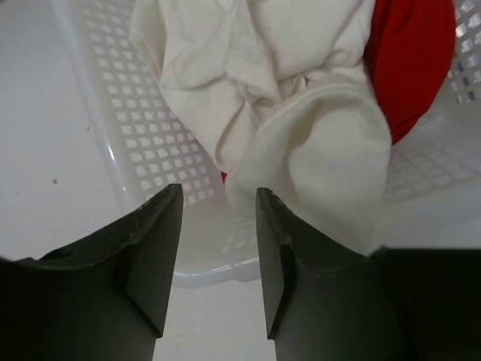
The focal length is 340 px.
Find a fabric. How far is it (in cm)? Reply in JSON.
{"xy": [409, 52], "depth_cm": 19.9}
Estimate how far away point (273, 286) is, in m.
0.091
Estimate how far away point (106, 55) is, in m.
0.248
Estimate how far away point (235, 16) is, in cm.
21.3
